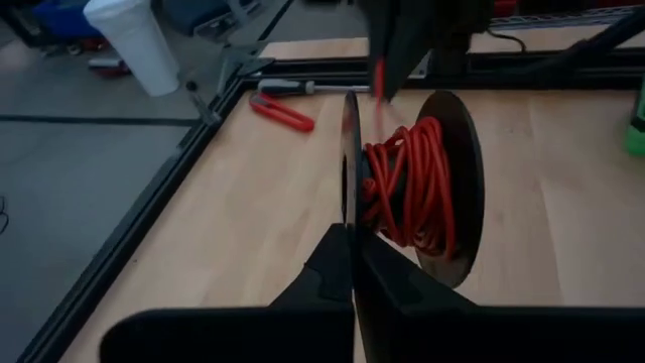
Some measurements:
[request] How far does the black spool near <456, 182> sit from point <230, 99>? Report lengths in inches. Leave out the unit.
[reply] 21.3
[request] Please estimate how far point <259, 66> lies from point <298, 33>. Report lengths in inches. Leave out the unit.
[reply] 85.2
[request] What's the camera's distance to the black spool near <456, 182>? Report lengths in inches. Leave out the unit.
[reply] 4.3
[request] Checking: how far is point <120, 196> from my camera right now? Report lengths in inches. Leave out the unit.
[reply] 67.2
